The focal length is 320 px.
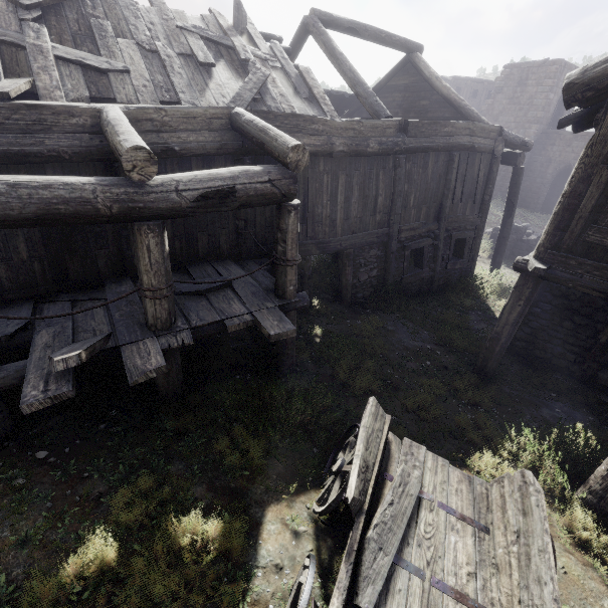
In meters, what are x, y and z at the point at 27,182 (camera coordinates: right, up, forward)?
(-3.16, 1.39, 3.67)

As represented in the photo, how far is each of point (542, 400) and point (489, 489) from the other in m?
4.84

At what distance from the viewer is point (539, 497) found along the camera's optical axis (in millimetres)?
3408

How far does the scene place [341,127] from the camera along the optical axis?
7.84m

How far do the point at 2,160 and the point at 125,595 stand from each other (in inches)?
239

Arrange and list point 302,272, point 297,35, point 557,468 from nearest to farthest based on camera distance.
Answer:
point 557,468 → point 302,272 → point 297,35

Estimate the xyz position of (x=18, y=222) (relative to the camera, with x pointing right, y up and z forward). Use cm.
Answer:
(-329, 94, 370)

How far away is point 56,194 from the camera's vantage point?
12.3 feet

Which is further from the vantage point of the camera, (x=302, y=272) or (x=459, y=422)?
(x=302, y=272)

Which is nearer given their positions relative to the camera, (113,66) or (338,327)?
(113,66)

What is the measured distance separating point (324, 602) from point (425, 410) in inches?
161

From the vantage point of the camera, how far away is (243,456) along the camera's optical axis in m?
4.78

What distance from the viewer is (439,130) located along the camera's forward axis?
9.51 meters

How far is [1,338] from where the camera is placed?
4.66m

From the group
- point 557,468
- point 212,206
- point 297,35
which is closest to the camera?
point 212,206

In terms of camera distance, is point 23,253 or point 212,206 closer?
point 212,206

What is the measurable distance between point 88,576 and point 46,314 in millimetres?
4036

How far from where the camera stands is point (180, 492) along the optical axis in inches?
158

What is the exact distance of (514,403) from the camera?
7.12m

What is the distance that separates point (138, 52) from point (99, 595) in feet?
30.1

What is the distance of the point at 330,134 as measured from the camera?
7753 mm

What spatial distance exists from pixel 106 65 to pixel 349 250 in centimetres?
678

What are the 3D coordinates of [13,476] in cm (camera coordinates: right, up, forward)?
(-347, -207, 383)
